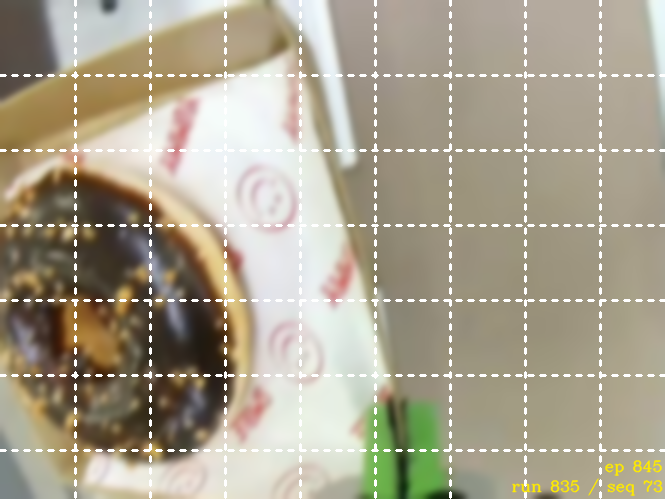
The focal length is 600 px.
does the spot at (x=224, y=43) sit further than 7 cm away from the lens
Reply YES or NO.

YES

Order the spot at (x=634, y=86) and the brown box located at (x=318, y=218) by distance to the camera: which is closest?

the brown box located at (x=318, y=218)

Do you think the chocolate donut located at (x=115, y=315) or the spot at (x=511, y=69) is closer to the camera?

the chocolate donut located at (x=115, y=315)

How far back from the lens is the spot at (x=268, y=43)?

approx. 13.8 cm

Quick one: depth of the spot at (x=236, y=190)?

approx. 14.8 cm

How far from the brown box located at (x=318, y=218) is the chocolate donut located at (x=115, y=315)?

approx. 5.7 cm

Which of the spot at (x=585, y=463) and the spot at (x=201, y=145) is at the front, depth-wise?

the spot at (x=201, y=145)

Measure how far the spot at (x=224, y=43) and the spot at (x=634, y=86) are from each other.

approx. 38.7 cm

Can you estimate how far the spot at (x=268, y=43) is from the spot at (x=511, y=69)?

approx. 33.2 cm

